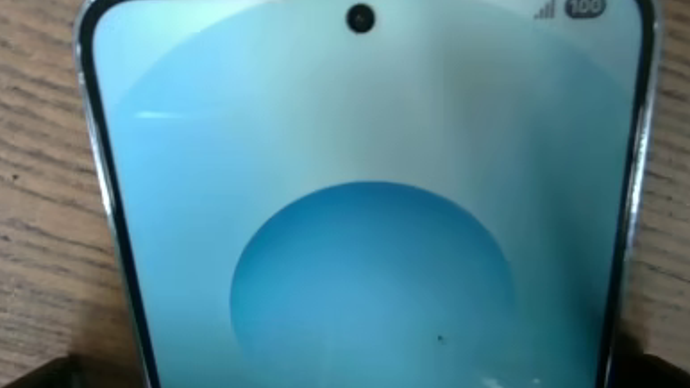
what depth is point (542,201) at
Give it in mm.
The depth is 80 mm.
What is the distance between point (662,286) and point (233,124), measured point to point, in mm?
About 73 mm apart.
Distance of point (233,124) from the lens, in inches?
Estimated at 3.0 in.
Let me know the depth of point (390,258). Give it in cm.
The camera is 8.2 cm from point (390,258).
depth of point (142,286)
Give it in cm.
8.6 cm, roughly.
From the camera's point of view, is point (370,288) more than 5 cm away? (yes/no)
yes
